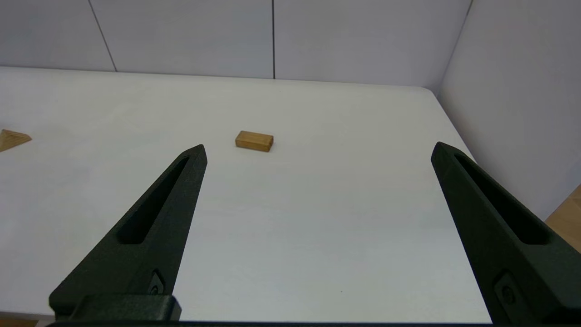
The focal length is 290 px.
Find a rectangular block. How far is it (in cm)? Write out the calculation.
Pixel: (254, 141)
Edges: (235, 138), (272, 144)
Apparent span = √((272 - 235)² + (144 - 138)²) = 37 px
Actual span ≈ 6.3 cm
Depth = focal length × actual span / apparent span = 290 × 6.3 / 37 = 49.4 cm
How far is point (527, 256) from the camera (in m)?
0.07
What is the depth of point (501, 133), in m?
0.46
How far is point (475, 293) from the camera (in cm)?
30.5
